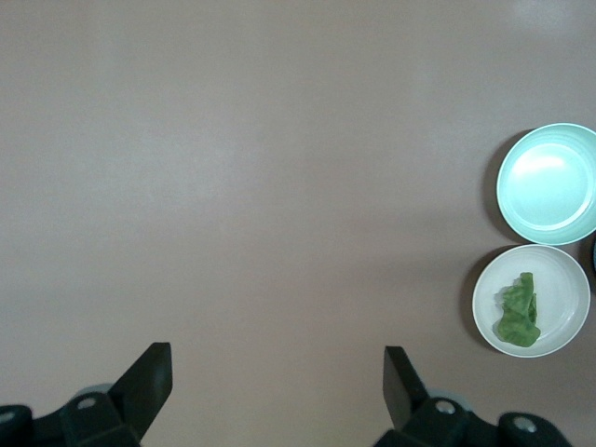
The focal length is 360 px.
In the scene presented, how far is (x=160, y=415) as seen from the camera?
2.174 ft

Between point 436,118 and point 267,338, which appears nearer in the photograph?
point 436,118

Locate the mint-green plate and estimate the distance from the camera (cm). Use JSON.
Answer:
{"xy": [549, 184], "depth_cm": 60.3}

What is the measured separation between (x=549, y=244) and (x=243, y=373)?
0.574m

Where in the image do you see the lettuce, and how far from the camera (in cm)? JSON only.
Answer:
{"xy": [518, 311], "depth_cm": 59.5}

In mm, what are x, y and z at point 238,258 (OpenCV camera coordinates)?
(-108, 54, 628)

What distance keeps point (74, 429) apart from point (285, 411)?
634mm

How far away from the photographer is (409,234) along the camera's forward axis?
62.1 centimetres

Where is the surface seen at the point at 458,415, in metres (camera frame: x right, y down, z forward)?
(0.044, 0.053, 0.101)

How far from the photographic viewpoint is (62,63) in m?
0.594

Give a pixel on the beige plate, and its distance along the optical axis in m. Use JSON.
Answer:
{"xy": [562, 289], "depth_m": 0.622}

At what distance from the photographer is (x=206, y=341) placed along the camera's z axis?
2.118ft

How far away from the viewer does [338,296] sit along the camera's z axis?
24.96 inches

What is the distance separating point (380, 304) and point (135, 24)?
2.054 ft

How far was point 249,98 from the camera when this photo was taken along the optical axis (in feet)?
1.963

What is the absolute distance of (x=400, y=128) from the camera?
60.2 centimetres

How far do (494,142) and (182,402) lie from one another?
2.353ft

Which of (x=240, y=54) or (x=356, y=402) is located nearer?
(x=240, y=54)

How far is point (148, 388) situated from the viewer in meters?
0.128
